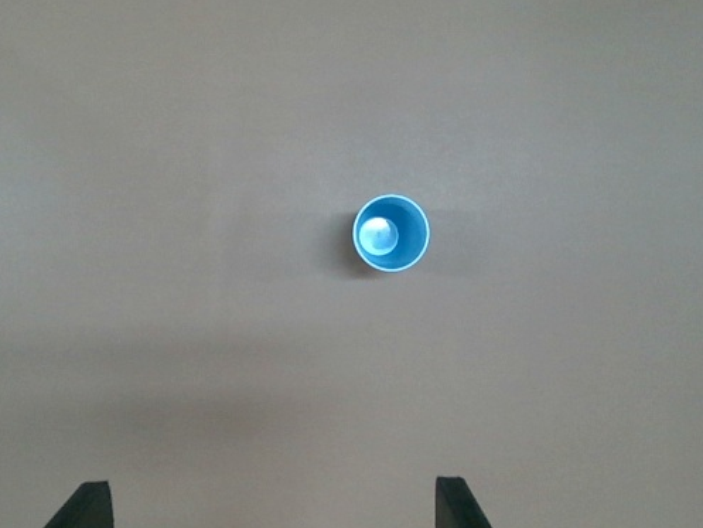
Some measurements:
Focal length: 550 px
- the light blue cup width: 3.5 inches
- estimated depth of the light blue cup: 25.8 inches
